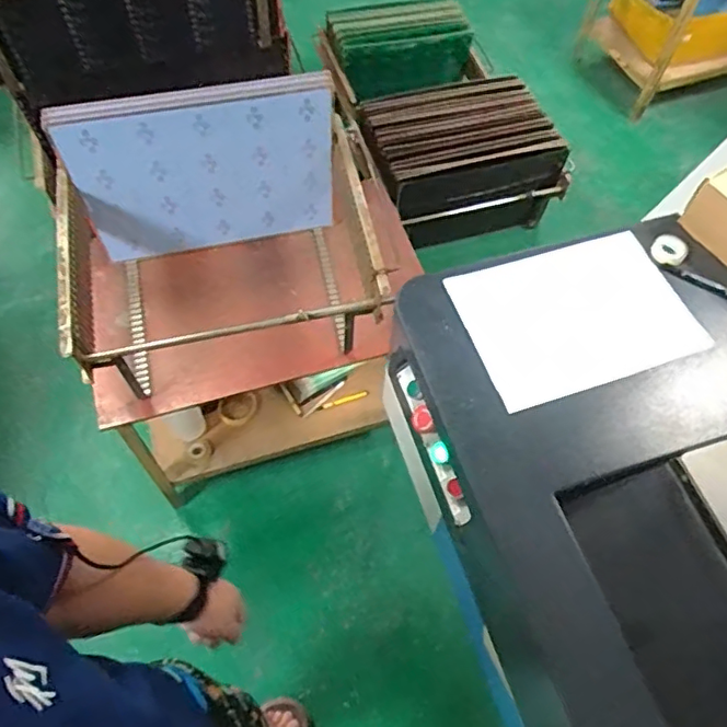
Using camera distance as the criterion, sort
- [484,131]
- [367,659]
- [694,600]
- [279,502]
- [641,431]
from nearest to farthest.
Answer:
[694,600] < [641,431] < [367,659] < [279,502] < [484,131]

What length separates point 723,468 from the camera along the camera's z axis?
0.703 m

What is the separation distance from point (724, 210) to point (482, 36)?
1.553m

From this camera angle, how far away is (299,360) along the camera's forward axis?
3.681ft

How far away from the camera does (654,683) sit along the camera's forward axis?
64.4cm

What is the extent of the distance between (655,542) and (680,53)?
1.993 metres

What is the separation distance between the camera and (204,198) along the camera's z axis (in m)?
1.112

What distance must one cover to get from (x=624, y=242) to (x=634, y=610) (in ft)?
1.610

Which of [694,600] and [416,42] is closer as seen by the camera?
[694,600]

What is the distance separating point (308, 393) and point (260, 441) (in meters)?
0.163

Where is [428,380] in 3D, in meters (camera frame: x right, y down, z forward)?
(0.084, 0.022, 0.792)

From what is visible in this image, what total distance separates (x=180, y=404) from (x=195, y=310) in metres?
0.226

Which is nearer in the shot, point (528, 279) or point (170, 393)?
point (528, 279)

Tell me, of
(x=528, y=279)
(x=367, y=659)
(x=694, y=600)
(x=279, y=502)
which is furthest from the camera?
(x=279, y=502)

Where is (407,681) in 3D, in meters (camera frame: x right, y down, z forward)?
(0.096, 0.686, 1.330)

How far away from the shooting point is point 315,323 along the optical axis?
1.099m

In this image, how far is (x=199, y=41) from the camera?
104.7cm

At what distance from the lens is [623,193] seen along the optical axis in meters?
2.025

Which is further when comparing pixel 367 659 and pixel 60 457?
pixel 60 457

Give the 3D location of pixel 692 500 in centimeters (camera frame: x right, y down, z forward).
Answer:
(36.8, 15.4, 69.0)

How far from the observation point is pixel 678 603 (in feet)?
2.153

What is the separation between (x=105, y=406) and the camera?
1.062 m

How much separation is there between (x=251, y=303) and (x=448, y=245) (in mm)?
882
